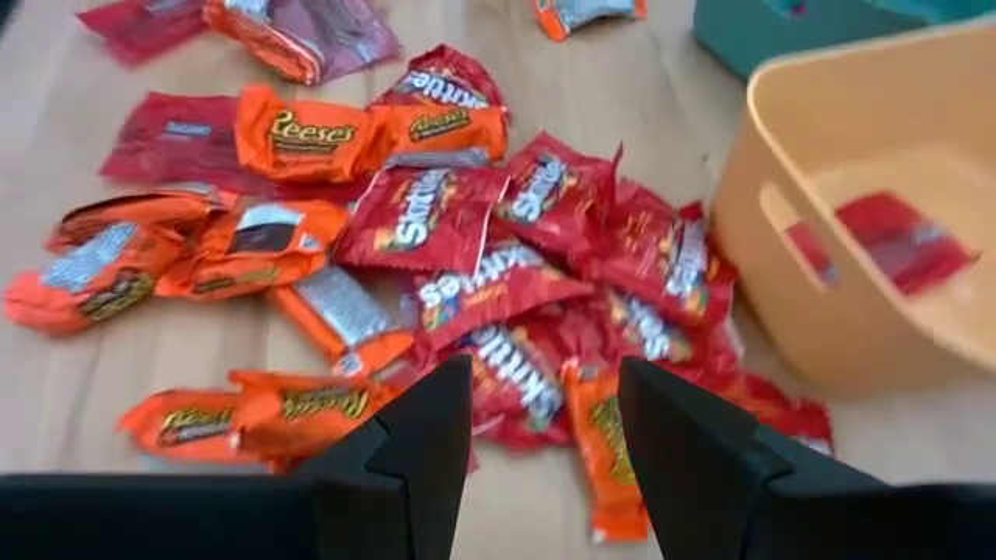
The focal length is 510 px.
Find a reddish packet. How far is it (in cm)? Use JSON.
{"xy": [416, 231], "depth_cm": 22.6}
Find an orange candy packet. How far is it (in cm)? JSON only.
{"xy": [101, 277], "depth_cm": 21.4}
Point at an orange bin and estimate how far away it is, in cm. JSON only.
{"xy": [869, 115], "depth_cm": 26.0}
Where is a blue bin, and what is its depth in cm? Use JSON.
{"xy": [752, 30], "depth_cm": 29.7}
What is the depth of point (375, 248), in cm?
22.6
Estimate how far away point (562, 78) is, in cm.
32.3
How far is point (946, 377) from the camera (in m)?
0.168
